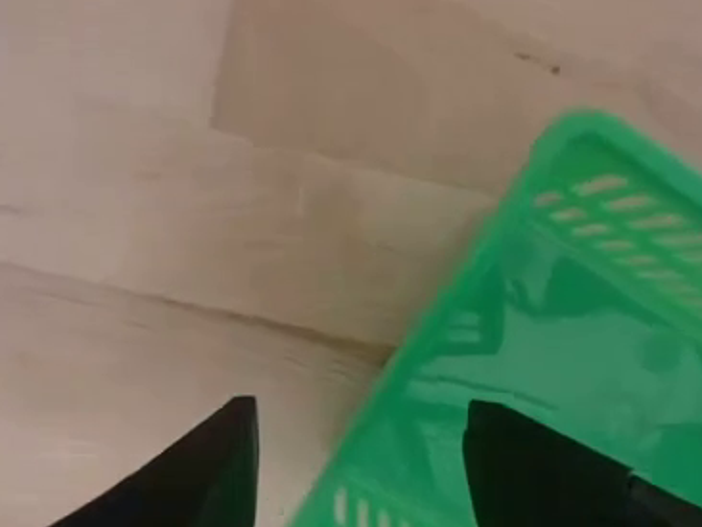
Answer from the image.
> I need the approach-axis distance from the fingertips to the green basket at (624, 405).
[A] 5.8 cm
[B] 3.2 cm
[A] 5.8 cm
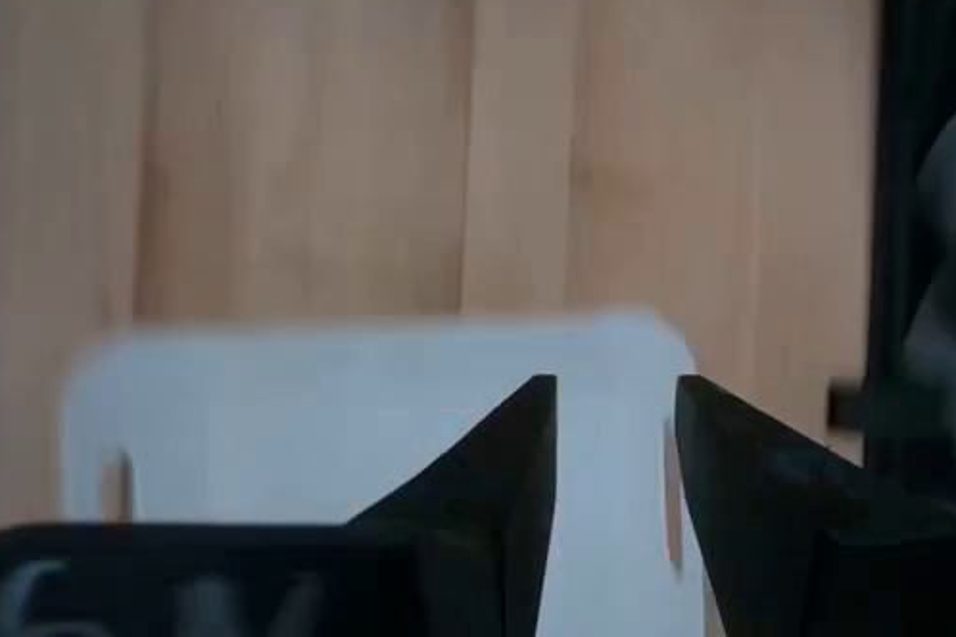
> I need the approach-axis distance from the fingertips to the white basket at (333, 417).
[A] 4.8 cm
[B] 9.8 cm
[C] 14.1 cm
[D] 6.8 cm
[C] 14.1 cm
